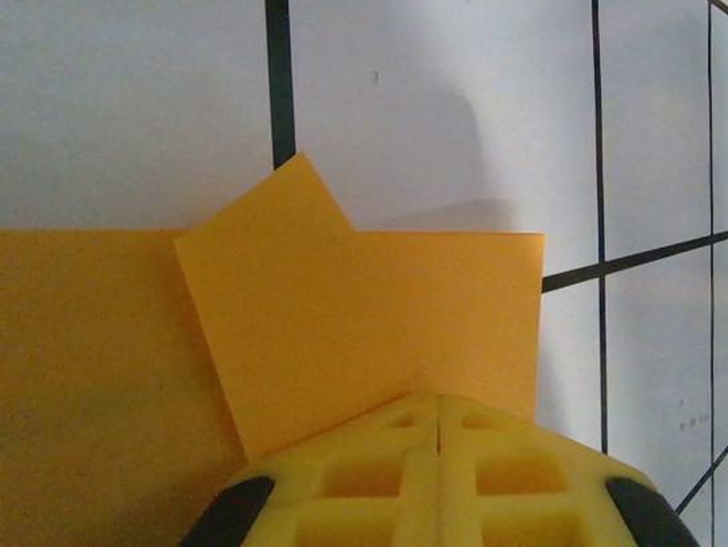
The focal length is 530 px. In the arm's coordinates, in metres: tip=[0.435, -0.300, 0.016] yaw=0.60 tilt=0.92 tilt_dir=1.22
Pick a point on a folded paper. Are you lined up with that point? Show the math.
Folded paper: pixel (361, 333)
Where the gripper would land, going straight down: (408, 413)
Gap right in the picture: about -0.018 m
Gap up in the picture: about 0.018 m
Picture right, in the arm's axes = (cos(yaw), sin(yaw)) = (cos(0.60), sin(0.60)) = (0.825, 0.565)
Picture up, in the arm's axes = (-sin(yaw), cos(yaw)) = (-0.565, 0.825)
Move = gap right * picture right + gap up * picture up = -0.018 * (0.825, 0.565) + 0.018 * (-0.565, 0.825) = (-0.025, 0.005) m
Goal = tip + move = (0.435, -0.300) + (-0.025, 0.005) = (0.410, -0.295) m
Distance to move = sqrt((-0.025)^2 + 0.005^2) = 0.025 m
Lined up (within 0.02 m)? 0.025 >= 0.02, so no
